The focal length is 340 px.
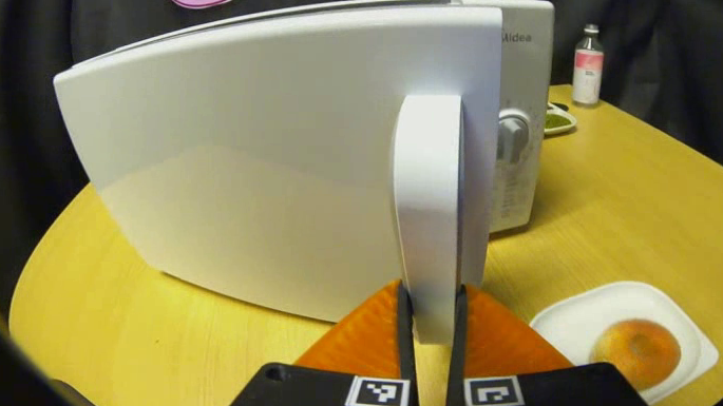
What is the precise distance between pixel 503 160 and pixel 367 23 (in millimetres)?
188

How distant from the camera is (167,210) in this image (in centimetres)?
19.9

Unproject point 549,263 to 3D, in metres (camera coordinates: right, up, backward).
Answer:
(0.167, -0.070, -0.273)

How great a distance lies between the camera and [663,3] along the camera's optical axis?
42.0 centimetres

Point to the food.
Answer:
(636,352)

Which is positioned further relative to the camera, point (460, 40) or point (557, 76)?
point (557, 76)

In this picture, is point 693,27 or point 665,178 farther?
point 693,27

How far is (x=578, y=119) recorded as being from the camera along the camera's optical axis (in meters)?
0.489

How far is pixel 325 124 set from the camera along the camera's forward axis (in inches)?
4.91

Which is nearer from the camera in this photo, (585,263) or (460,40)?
(460,40)

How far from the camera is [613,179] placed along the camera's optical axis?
344 mm

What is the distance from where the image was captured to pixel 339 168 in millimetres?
137

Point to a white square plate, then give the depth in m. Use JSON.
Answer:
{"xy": [582, 317], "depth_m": 0.220}

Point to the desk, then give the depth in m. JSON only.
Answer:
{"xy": [665, 221], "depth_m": 0.265}

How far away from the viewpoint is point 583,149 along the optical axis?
412 millimetres

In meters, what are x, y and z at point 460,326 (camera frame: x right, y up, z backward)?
(0.032, -0.050, -0.108)

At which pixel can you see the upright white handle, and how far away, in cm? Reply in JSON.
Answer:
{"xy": [430, 200], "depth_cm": 9.7}

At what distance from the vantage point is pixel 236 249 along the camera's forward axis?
0.204m

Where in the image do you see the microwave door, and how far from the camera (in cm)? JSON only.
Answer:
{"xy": [274, 148], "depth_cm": 13.9}

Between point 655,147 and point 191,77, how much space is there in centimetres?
60.1

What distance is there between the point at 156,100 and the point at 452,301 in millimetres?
171

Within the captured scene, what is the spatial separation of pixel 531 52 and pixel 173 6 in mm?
716
